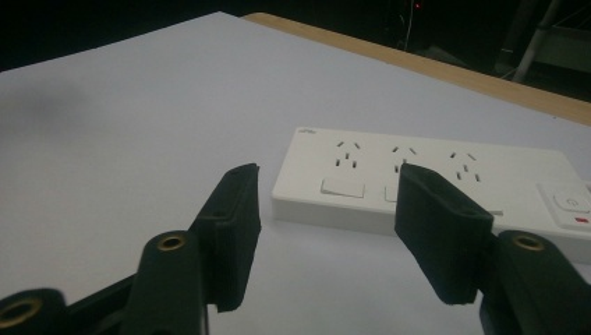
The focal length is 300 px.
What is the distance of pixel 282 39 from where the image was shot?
508 mm

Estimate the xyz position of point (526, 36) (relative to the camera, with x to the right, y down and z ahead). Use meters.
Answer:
(1.176, -0.662, 1.530)

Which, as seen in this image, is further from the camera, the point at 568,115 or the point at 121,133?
the point at 568,115

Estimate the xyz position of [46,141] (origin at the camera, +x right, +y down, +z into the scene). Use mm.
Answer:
(-251, -26, 303)

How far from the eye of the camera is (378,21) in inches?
65.44

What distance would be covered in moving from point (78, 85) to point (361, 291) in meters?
0.43

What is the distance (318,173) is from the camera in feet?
0.74

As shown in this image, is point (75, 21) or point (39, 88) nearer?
point (39, 88)

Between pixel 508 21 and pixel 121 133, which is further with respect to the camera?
pixel 508 21

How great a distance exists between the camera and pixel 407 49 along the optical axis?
1.90m

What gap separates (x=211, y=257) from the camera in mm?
71

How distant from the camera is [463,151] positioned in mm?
236

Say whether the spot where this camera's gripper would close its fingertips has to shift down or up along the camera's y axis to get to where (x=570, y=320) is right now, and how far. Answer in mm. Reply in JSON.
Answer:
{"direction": "down", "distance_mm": 18}

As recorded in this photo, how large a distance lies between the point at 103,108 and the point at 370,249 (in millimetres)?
336

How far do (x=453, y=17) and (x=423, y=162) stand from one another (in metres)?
2.07

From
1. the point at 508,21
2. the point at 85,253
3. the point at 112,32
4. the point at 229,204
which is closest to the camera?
the point at 229,204

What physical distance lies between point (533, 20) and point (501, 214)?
182.8 cm

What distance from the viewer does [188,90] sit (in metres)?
0.38

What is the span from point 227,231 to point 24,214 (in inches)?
9.99

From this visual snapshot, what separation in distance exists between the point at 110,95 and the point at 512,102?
0.49 meters

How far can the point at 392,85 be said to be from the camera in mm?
374

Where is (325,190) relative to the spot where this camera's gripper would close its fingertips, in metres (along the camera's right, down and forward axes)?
(0.012, 0.009, 0.097)

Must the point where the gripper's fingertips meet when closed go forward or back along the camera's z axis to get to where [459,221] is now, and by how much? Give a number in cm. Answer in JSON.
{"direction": "back", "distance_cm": 4.2}

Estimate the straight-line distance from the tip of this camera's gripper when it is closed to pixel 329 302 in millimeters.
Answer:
99

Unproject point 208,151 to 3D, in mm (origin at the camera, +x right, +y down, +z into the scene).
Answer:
(-82, -15, 286)

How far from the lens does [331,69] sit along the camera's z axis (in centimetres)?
41.6

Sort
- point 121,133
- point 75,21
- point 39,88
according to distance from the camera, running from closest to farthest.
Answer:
point 121,133 → point 39,88 → point 75,21
